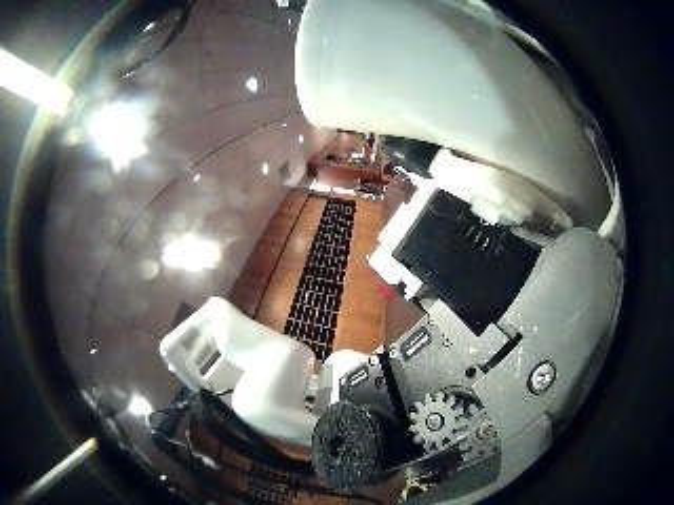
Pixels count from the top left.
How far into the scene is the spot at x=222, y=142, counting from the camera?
174 centimeters.
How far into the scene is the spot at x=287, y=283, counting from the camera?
296 centimeters.
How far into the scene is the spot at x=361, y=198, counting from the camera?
461 centimeters.
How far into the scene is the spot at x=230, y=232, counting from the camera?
254 centimeters.
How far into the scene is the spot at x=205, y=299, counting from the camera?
217 centimeters.
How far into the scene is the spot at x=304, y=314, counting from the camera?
272 centimeters.
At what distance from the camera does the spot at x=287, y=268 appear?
313 centimeters.
